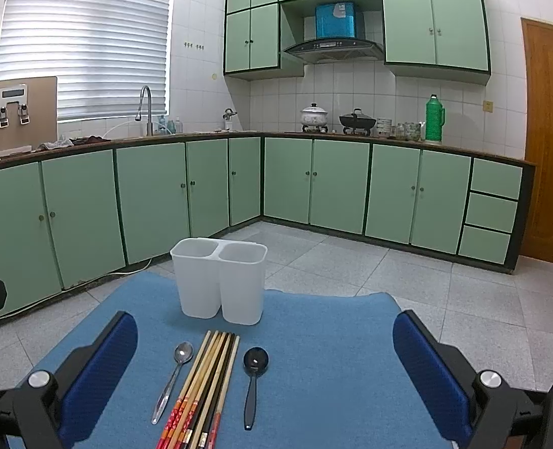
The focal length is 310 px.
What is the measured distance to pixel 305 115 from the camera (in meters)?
2.481

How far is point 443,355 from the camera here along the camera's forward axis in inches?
3.18

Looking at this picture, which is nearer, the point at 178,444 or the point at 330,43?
the point at 178,444

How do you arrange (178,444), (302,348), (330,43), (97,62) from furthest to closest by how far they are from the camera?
(330,43), (97,62), (302,348), (178,444)

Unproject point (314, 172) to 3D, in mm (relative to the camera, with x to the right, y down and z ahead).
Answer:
(294, -407, 2381)

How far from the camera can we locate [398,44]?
181.8 centimetres

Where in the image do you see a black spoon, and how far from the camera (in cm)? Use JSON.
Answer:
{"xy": [254, 371], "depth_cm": 38.7}

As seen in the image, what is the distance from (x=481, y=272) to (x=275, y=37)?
96.55 inches

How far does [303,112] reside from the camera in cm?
249.1

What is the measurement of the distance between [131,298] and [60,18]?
6.712 ft

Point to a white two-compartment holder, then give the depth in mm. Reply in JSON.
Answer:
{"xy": [220, 287], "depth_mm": 482}

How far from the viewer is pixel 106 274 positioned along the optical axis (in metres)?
1.551

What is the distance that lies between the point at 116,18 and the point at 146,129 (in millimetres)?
933

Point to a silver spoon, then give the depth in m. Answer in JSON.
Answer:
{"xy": [172, 378], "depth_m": 0.362}

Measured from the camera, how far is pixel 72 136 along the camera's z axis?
166.2 cm

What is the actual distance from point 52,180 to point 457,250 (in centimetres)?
247.1

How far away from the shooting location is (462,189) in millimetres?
1782

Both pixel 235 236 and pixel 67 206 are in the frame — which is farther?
pixel 235 236

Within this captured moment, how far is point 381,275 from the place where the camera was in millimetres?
1775

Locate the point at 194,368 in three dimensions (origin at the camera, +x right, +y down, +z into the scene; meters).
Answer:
(-0.113, 0.200, 0.385)
